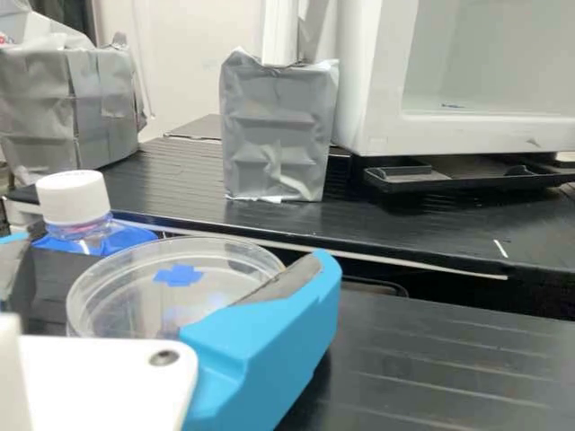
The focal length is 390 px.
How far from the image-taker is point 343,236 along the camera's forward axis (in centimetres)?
28.8

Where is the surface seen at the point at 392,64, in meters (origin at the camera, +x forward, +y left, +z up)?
(0.319, -0.082, 0.122)

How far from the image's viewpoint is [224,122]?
32.5 centimetres

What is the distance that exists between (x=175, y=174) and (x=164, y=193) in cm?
5.6

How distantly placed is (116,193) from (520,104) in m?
0.507

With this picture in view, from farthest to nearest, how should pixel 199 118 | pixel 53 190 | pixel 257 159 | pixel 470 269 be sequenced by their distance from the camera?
pixel 199 118 > pixel 257 159 > pixel 470 269 > pixel 53 190

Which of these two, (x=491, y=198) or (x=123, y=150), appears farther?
(x=123, y=150)

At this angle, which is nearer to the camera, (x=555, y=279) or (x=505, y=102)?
(x=555, y=279)

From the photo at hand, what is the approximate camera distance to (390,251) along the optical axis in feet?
0.904

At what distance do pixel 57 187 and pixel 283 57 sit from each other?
0.182 meters

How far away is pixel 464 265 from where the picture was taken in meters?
0.266

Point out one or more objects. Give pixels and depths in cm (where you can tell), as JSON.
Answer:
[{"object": "white-capped bottle", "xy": [73, 199], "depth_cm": 24.5}, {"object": "clear petri dish", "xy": [113, 313]}]

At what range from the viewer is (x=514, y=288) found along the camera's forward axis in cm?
26.4

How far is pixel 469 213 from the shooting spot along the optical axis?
338 mm

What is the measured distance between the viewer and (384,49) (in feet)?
1.025

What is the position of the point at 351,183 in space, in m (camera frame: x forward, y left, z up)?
(0.402, -0.062, 0.033)

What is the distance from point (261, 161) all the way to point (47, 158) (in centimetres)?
21.2

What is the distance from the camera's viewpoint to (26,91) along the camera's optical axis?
1.156 ft
